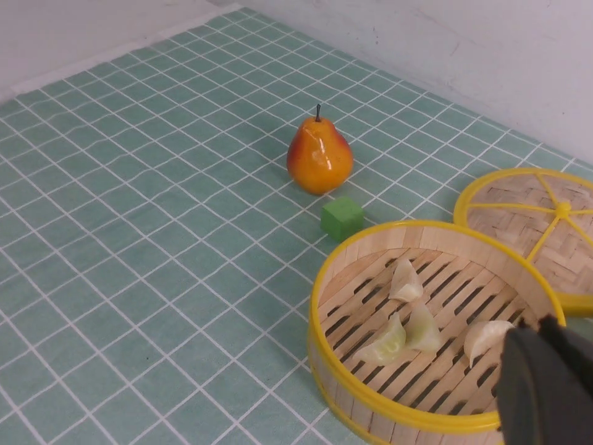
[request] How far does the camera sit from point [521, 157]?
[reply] Approximately 748 millimetres.
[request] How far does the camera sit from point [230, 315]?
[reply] Approximately 563 millimetres.
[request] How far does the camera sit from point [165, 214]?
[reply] Approximately 676 millimetres.
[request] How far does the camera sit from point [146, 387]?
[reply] Approximately 507 millimetres.
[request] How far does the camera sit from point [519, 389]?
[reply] Approximately 89 millimetres.
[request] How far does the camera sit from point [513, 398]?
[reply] Approximately 92 millimetres.
